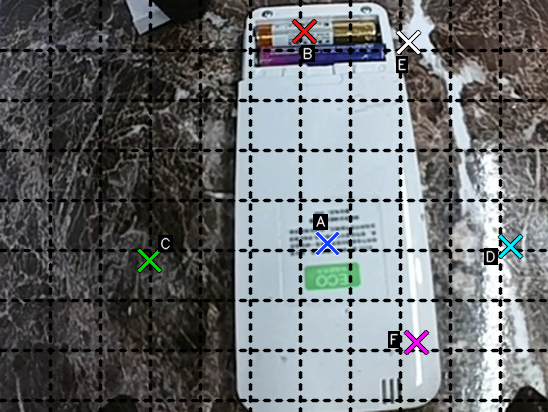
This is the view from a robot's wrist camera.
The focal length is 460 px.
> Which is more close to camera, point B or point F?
point F
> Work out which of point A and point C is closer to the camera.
point A
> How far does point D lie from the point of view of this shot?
~137 millimetres
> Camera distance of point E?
~165 millimetres
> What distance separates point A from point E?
~90 millimetres
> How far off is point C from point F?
~87 millimetres
